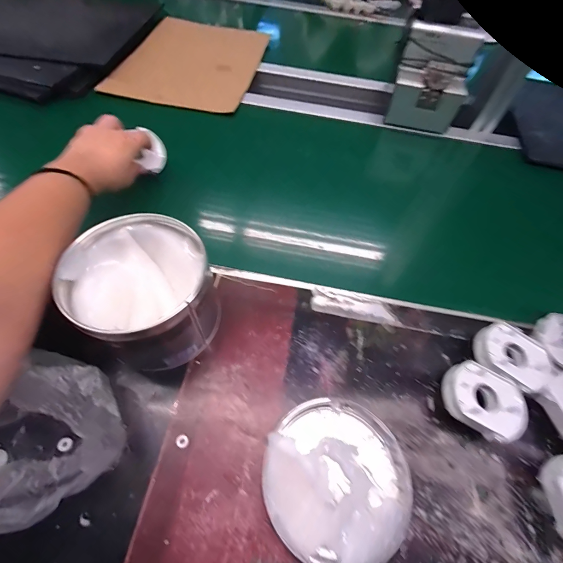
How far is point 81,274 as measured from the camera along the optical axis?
0.954 feet

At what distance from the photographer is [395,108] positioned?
58.1 centimetres

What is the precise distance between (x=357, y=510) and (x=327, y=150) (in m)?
0.61

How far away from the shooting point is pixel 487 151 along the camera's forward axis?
0.63 meters

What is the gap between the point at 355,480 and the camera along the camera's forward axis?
28.1 cm

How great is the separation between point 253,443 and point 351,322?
17.0 cm

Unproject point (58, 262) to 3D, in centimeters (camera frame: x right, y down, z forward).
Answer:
(-19.6, -1.6, 26.9)

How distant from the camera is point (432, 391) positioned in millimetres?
329

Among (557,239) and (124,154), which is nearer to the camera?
(124,154)

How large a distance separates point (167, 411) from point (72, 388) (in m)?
0.09

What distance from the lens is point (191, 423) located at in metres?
0.30

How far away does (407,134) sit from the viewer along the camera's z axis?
60.7cm

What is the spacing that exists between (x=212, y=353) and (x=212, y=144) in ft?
1.56

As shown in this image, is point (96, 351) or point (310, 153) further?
point (310, 153)

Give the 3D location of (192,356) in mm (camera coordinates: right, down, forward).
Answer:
(-96, 81, 331)

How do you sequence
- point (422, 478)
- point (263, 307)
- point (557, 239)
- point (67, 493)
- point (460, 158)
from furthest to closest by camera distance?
point (460, 158) > point (557, 239) > point (263, 307) > point (422, 478) > point (67, 493)

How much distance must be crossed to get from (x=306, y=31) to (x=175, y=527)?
1.61 metres

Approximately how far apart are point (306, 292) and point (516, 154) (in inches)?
21.80

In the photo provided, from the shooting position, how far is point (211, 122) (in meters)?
0.61

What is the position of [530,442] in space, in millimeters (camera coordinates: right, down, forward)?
(252, 163, 311)

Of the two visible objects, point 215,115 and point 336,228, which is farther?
point 336,228

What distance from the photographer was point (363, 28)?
1209 mm

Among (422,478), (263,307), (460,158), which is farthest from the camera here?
(460,158)
